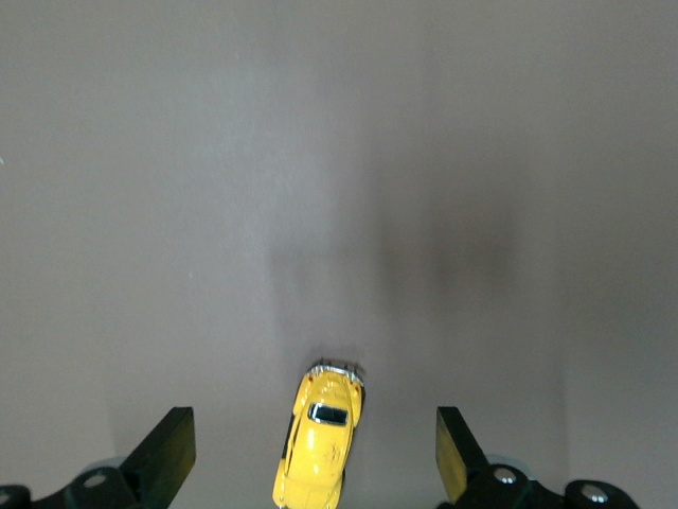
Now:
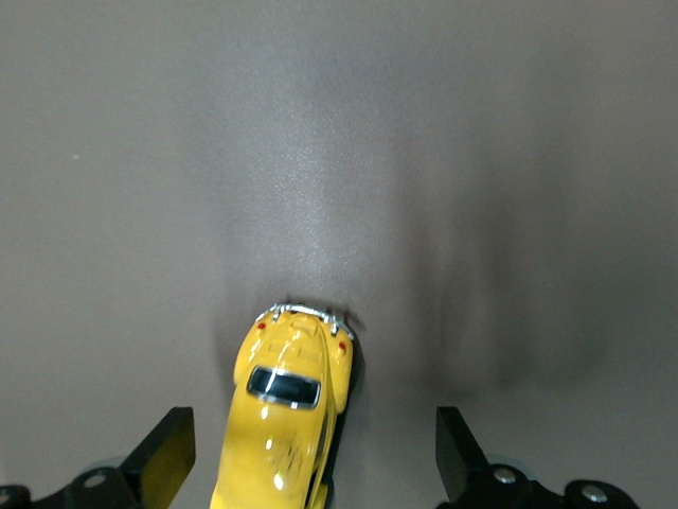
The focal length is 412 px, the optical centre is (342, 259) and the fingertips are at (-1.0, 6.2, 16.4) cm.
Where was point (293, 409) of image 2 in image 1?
[333, 427]
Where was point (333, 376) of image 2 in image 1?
[353, 407]
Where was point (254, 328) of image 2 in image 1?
[305, 380]
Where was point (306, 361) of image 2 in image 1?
[338, 398]
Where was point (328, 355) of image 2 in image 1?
[350, 395]
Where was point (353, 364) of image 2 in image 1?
[362, 398]
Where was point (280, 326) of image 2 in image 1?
[321, 378]
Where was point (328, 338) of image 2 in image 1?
[349, 385]
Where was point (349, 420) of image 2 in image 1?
[357, 431]
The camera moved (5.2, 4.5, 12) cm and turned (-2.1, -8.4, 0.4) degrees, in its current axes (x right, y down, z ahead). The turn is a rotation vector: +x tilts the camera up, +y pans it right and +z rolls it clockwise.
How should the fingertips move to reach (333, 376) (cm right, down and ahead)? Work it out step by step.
Same point in image 1: (353, 407)
Lens distortion: small
Corrected for the turn = (353, 407) rotated by (2.1, 8.4, -0.4) degrees = (415, 392)
Disparity in x = 415 - 333 = 82 px
Pixels from centre = 415 - 342 = 73 px
Depth = (focal length * move right - pixels from centre * move ahead) / disparity = (412 * 5.2 - 73 * 12) / 82 = (2142.4 - 876) / 82 = 1266.4 / 82 = 15.4 cm
Right of the camera = (x - centre x) * depth / focal length = (333 - 342) * 15.4 / 412 = -0.3 cm
Down from the camera = (y - centre y) * depth / focal length = (376 - 259) * 15.4 / 412 = 4.4 cm
From the fingertips = (right, down, depth) - fingertips = (-0.3, 4.4, 15.4) - (-1.0, 6.2, 16.4) = (0.7, -1.8, -1.0) cm
Between the fingers? no
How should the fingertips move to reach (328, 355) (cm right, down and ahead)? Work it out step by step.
Same point in image 1: (350, 395)
Lens distortion: small
Corrected for the turn = (350, 395) rotated by (2.1, 8.4, -0.4) degrees = (412, 380)
Disparity in x = 412 - 328 = 84 px
Pixels from centre = 412 - 342 = 70 px
Depth = (focal length * move right - pixels from centre * move ahead) / disparity = (412 * 5.2 - 70 * 12) / 84 = (2142.4 - 840) / 84 = 1302.4 / 84 = 15.5 cm
Right of the camera = (x - centre x) * depth / focal length = (328 - 342) * 15.5 / 412 = -0.5 cm
Down from the camera = (y - centre y) * depth / focal length = (355 - 259) * 15.5 / 412 = 3.6 cm
From the fingertips = (right, down, depth) - fingertips = (-0.5, 3.6, 15.5) - (-1.0, 6.2, 16.4) = (0.5, -2.6, -0.9) cm
Between the fingers? no
